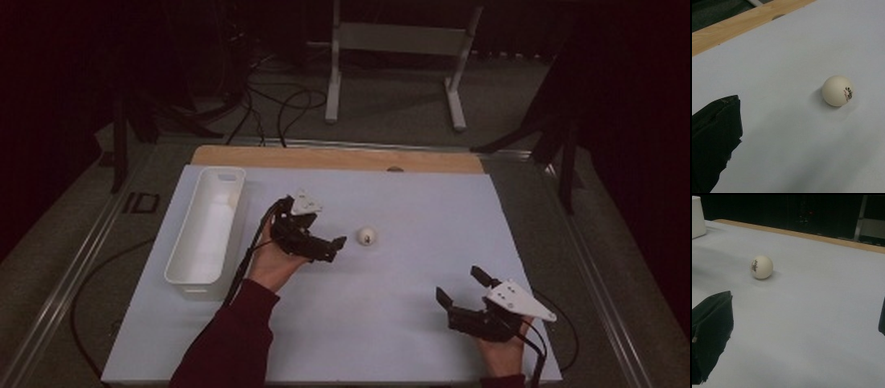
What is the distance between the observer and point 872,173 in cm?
18.0

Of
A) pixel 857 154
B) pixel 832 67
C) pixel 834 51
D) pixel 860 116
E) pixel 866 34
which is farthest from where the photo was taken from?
pixel 866 34

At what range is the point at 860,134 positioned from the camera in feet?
0.676

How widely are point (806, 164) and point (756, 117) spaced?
86 millimetres

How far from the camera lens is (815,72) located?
0.270 m

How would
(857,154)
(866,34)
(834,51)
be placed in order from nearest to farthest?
(857,154) < (834,51) < (866,34)

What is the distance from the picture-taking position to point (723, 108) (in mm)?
76

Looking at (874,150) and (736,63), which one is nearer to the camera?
(874,150)

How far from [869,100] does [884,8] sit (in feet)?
0.885

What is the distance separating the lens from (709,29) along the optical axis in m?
0.383

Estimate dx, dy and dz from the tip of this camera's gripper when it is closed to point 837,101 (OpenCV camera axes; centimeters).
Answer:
(3.8, -0.1, 10.0)

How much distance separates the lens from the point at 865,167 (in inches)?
7.24

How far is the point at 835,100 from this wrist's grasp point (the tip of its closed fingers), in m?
0.106

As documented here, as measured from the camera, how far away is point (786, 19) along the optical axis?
1.172ft

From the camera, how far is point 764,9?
0.420 metres

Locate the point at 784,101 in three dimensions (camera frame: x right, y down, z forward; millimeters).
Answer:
(-4, 7, 241)

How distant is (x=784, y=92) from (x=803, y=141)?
0.249 feet

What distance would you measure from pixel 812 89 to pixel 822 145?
0.083m

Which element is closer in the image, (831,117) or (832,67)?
(831,117)

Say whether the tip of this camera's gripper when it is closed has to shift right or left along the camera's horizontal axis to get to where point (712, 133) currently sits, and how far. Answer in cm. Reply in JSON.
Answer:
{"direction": "left", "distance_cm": 5.2}

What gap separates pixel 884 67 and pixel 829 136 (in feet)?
0.508

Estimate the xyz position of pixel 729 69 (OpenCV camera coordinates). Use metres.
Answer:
(-0.090, -0.042, 0.282)

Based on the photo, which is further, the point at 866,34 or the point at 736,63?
the point at 866,34

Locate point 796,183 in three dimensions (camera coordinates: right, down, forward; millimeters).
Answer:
(9, 90, 182)

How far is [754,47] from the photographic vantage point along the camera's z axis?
12.25 inches

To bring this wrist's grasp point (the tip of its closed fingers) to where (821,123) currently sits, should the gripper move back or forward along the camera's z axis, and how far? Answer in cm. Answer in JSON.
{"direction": "forward", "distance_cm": 10.8}

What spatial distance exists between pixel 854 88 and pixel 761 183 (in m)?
0.174
